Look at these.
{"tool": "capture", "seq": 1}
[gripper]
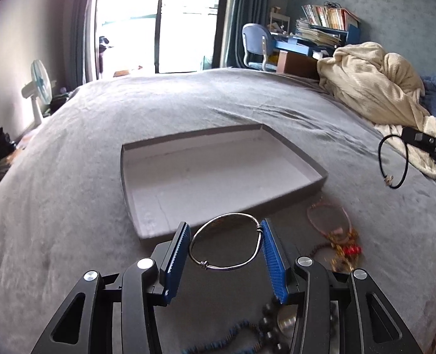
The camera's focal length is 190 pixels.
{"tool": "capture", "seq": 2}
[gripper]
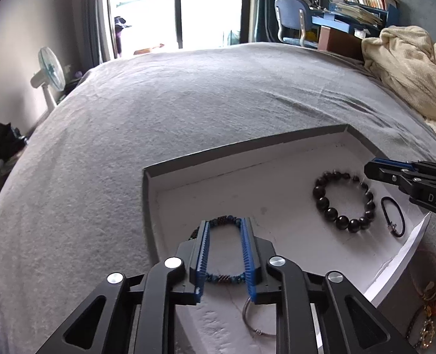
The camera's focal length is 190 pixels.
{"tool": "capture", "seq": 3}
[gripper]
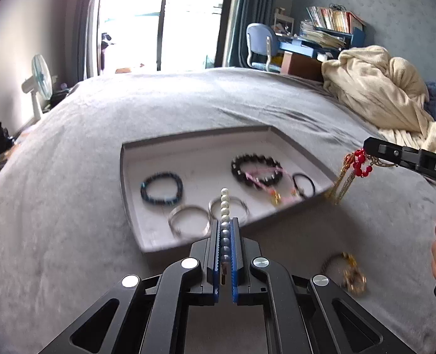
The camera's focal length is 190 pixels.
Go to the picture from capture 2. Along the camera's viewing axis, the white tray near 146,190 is 16 centimeters out.
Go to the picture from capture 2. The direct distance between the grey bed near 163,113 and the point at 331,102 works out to 37 centimeters.
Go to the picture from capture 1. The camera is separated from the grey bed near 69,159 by 30 centimeters.
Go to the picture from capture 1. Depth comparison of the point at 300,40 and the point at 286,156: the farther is the point at 300,40.
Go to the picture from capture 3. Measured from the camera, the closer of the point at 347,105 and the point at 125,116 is the point at 125,116.
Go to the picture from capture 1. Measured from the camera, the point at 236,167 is 33 centimeters away.
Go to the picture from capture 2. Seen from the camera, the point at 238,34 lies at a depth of 190 centimeters.
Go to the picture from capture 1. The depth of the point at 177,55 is 222 centimeters.
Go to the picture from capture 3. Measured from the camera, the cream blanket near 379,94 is 64 centimeters away.
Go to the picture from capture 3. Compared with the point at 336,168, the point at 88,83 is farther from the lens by 32 centimeters.
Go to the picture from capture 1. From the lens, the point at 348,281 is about 6 centimeters away.
